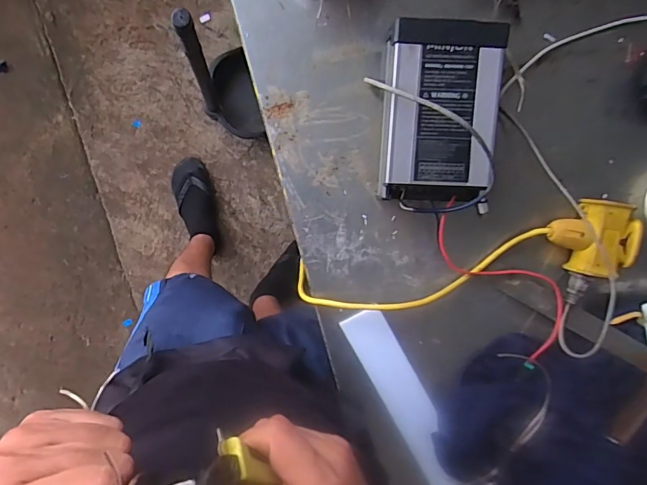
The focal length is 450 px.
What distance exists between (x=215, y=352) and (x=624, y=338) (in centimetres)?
46.2

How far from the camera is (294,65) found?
0.490m

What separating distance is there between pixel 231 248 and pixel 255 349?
83.5 centimetres

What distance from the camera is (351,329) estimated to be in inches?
21.07

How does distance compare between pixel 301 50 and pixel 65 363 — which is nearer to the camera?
pixel 301 50

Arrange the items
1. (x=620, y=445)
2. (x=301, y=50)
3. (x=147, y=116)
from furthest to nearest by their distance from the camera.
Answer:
1. (x=147, y=116)
2. (x=620, y=445)
3. (x=301, y=50)

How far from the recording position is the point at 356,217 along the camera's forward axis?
0.520 m

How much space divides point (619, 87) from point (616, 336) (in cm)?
27.8

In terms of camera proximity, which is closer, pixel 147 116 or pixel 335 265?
pixel 335 265

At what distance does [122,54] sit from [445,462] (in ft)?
4.089

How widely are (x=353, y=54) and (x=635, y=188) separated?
38.2 cm

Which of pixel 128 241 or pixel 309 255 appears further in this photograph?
pixel 128 241

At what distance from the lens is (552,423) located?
55.9 cm

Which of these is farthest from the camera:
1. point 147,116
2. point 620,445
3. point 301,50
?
point 147,116

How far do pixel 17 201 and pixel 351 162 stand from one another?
1.176 m

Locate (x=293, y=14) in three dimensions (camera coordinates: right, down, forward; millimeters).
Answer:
(-32, -241, 476)

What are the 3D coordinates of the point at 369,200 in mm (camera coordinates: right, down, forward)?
(51, -48, 518)

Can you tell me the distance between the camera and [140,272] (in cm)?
125.9

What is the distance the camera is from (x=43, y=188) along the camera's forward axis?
4.113 ft

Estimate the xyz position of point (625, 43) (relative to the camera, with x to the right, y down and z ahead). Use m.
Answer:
(0.338, -0.225, 0.538)

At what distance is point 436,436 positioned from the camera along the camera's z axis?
547 millimetres

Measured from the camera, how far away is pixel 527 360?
1.813 ft

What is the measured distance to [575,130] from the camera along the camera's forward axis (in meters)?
0.535
